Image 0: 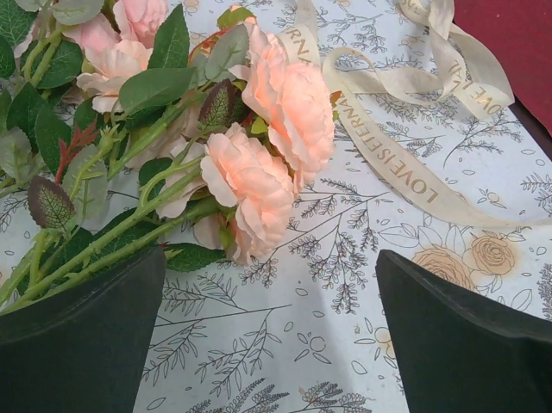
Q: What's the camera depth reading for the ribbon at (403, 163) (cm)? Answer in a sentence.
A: From the lens, the ribbon at (403, 163) is about 25.8 centimetres away.
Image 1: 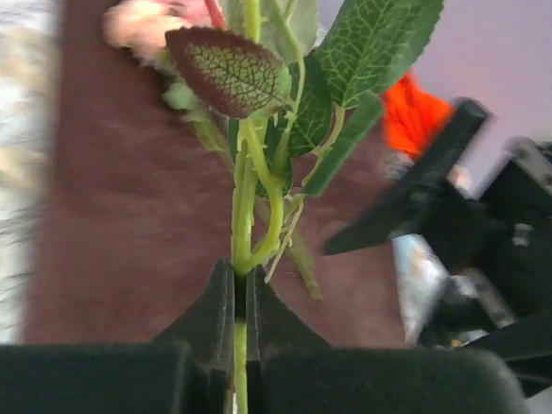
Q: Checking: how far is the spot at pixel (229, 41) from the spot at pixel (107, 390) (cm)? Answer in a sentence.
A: Measured in 3D, the distance from the spot at pixel (229, 41) to the spot at pixel (107, 390) is 9.1 centimetres.
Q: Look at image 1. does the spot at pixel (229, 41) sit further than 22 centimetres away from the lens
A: No.
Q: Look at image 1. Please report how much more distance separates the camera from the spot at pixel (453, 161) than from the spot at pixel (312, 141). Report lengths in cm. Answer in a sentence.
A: The difference in camera distance, the spot at pixel (453, 161) minus the spot at pixel (312, 141), is 10.8 centimetres.
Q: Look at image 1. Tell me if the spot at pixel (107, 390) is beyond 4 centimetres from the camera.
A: No.
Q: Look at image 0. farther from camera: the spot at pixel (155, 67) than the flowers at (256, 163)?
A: Yes.
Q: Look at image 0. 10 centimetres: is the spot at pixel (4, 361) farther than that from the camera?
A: No.
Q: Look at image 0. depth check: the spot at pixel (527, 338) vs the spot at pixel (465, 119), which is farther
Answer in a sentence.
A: Checking the spot at pixel (527, 338) against the spot at pixel (465, 119), the farther from the camera turns out to be the spot at pixel (465, 119).
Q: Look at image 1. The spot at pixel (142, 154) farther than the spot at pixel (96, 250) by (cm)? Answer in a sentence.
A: With the spot at pixel (96, 250) set to zero depth, the spot at pixel (142, 154) sits at 8.1 centimetres.
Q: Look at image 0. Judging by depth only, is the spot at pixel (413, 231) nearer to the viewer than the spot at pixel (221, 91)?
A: No.
